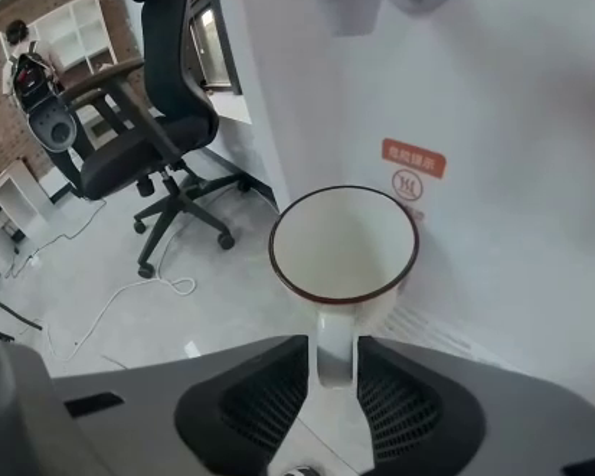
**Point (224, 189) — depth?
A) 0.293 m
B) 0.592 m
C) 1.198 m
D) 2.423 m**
C

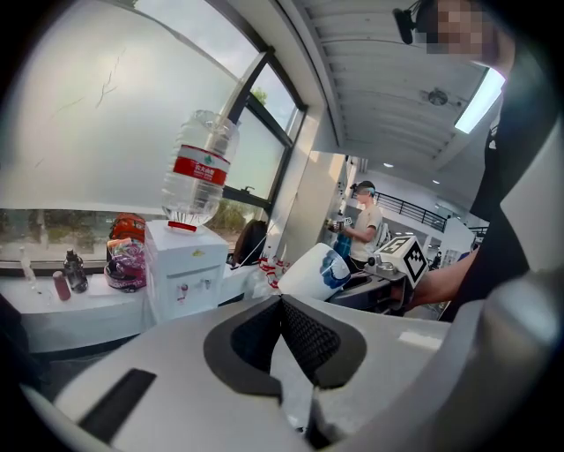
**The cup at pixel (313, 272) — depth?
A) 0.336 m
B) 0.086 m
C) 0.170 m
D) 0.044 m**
C

